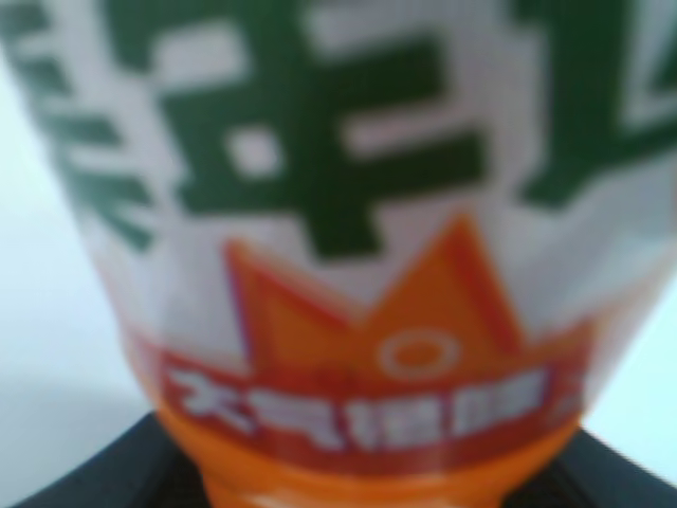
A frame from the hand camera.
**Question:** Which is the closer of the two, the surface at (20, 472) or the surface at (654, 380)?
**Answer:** Of the surface at (20, 472) and the surface at (654, 380), nearest the camera position is the surface at (20, 472).

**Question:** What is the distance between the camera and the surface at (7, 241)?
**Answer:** The z-distance from the camera to the surface at (7, 241) is 23.4 cm.

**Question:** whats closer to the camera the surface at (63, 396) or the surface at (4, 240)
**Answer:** Comparing how far the surface at (63, 396) and the surface at (4, 240) are from the camera, the nearer is the surface at (63, 396).

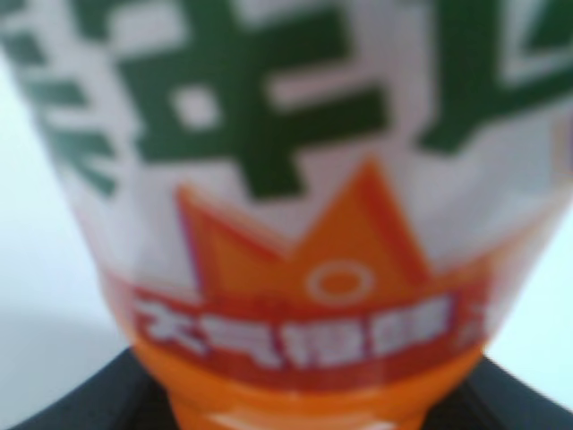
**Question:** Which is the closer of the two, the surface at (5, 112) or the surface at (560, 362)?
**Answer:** Of the surface at (5, 112) and the surface at (560, 362), nearest the camera position is the surface at (560, 362).

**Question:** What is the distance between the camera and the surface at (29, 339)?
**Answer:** The z-distance from the camera to the surface at (29, 339) is 18.3 cm.

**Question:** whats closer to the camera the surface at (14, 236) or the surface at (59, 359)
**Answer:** Comparing how far the surface at (14, 236) and the surface at (59, 359) are from the camera, the nearer is the surface at (59, 359).

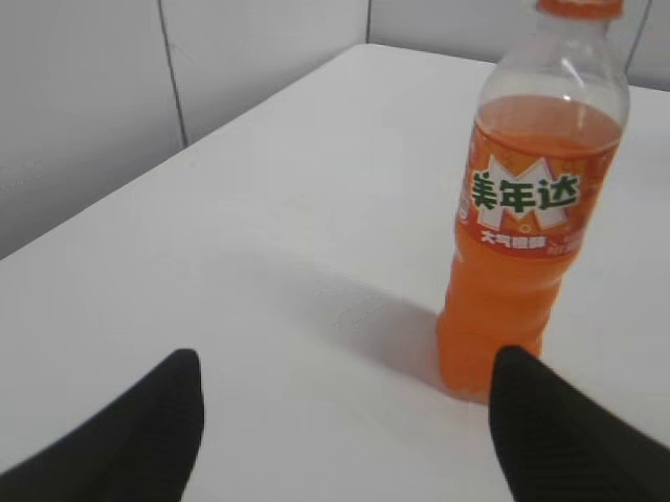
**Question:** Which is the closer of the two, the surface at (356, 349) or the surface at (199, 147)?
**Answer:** Of the surface at (356, 349) and the surface at (199, 147), nearest the camera position is the surface at (356, 349).

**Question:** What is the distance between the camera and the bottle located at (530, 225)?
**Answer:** The z-distance from the camera to the bottle located at (530, 225) is 23.1 cm.

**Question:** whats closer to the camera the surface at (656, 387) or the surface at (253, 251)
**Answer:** Comparing how far the surface at (656, 387) and the surface at (253, 251) are from the camera, the nearer is the surface at (656, 387).

